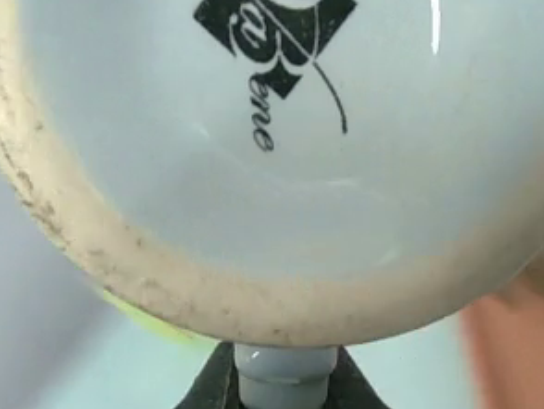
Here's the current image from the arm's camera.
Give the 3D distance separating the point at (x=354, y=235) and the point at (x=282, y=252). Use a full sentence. A straight line from the point at (x=354, y=235) to the point at (x=282, y=252) would be 1.0 cm long.
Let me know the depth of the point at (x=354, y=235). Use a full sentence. The point at (x=354, y=235) lies at roughly 9.5 cm from the camera.
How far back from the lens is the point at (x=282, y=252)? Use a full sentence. From the lens, the point at (x=282, y=252) is about 9.4 cm away.
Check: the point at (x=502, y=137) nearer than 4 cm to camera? No.
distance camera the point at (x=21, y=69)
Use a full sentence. The estimated depth of the point at (x=21, y=69) from the camera is 8.6 cm.
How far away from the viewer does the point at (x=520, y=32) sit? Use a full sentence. As far as I can tell, the point at (x=520, y=32) is 8.9 cm from the camera.
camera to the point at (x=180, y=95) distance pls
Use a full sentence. Measured from the camera, the point at (x=180, y=95) is 9.3 cm away.
